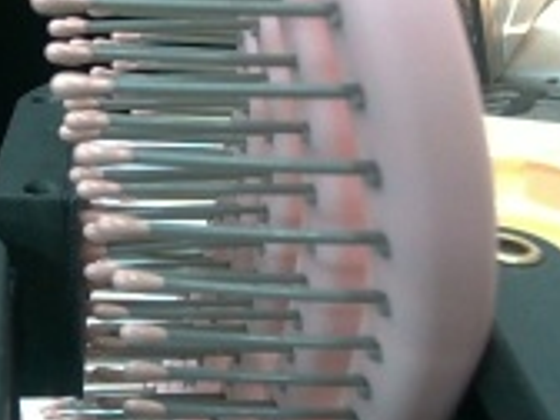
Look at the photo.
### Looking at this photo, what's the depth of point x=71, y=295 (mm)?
About 82mm

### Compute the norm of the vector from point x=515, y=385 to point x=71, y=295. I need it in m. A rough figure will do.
About 0.05m

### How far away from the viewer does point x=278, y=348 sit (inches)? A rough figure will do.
About 3in

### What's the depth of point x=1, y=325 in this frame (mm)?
About 63mm

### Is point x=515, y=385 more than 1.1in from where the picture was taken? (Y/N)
Y

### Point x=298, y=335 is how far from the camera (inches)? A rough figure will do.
About 3in

